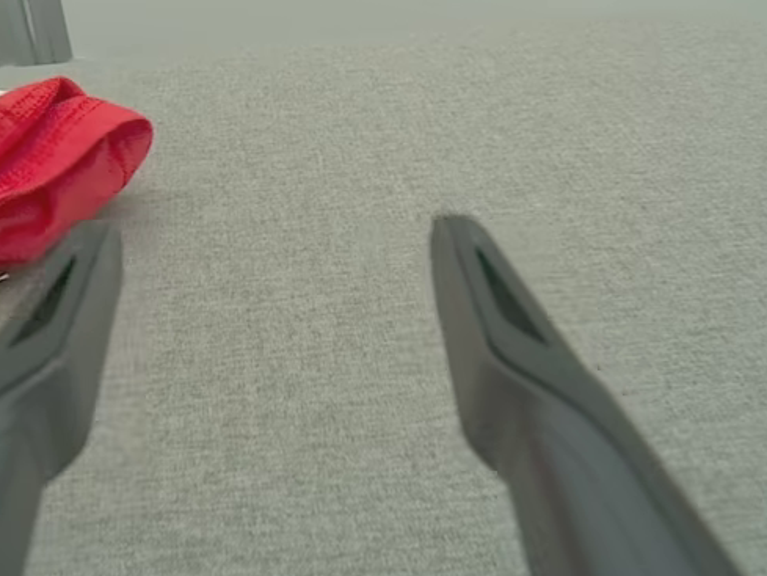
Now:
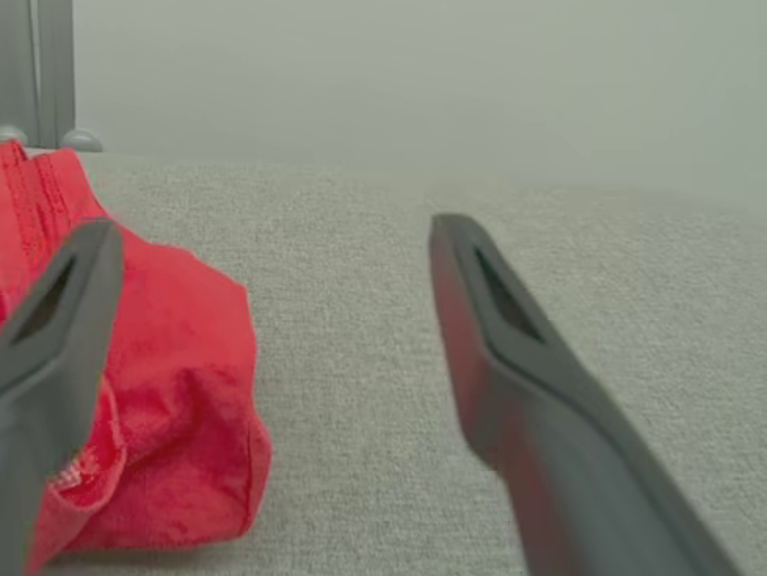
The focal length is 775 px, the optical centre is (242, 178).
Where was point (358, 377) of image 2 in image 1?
[354, 208]
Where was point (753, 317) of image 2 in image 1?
[752, 108]
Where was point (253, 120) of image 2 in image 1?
[246, 19]
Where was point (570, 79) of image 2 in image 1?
out of view
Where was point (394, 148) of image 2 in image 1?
[391, 26]
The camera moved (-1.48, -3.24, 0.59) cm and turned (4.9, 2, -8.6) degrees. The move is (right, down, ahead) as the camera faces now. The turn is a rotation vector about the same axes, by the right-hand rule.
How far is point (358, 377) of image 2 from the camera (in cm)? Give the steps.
Match in image 1: (354, 208)
Lens distortion: small
Corrected for the turn = (354, 208) rotated by (-4.9, -2, 8.6) degrees = (317, 289)
Disparity in y = 289 - 377 = -88 px
Pixels from centre = 289 - 178 = 111 px
Depth = (focal length * move down - pixels from centre * move ahead) / disparity = (775 * (-3.24) - 111 * 0.59) / (-88) = (-2511 - 65.49) / (-88) = -2576.49 / (-88) = 29.3 cm
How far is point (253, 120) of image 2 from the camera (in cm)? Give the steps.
Match in image 1: (246, 19)
Lens distortion: small
Corrected for the turn = (246, 19) rotated by (-4.9, -2, 8.6) degrees = (238, 87)
Disparity in y = 87 - 120 = -33 px
Pixels from centre = 87 - 178 = -91 px
Depth = (focal length * move down - pixels from centre * move ahead) / disparity = (775 * (-3.24) - (-91) * 0.59) / (-33) = (-2511 - (-53.69)) / (-33) = -2457.31 / (-33) = 74.5 cm
